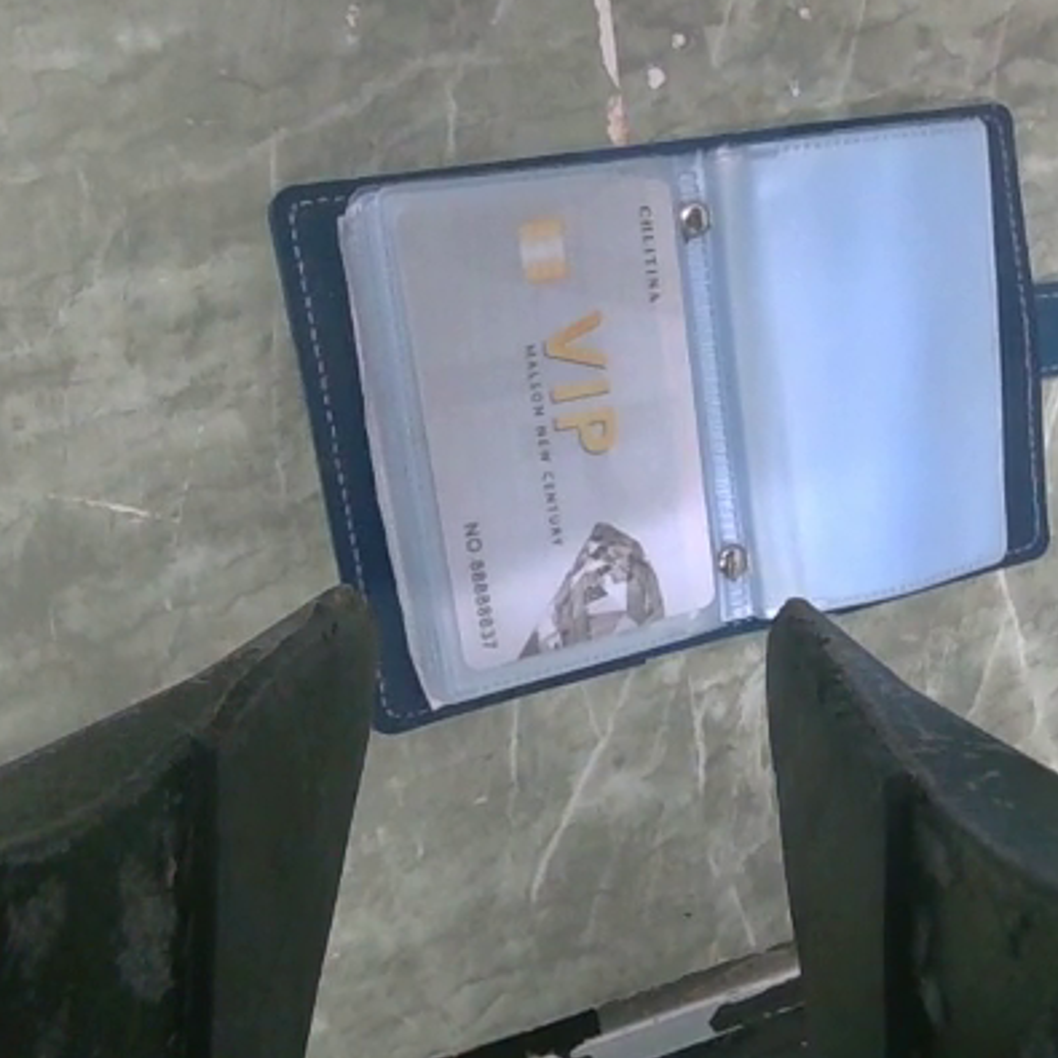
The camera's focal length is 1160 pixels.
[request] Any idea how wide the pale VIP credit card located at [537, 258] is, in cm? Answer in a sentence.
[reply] The span of the pale VIP credit card located at [537, 258] from edge to edge is 5.3 centimeters.
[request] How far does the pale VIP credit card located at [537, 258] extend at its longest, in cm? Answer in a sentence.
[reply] In real life, the pale VIP credit card located at [537, 258] is about 8.8 centimeters long.
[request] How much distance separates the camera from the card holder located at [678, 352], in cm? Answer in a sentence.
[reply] The range from the camera to the card holder located at [678, 352] is 22.4 centimeters.
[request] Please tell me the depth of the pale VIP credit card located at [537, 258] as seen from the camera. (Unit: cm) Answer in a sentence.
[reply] The pale VIP credit card located at [537, 258] sits 21.1 centimeters from the camera.
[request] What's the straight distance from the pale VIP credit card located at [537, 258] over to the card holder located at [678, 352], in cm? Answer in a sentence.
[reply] Going straight from the pale VIP credit card located at [537, 258] to the card holder located at [678, 352] covers 3.4 centimeters.
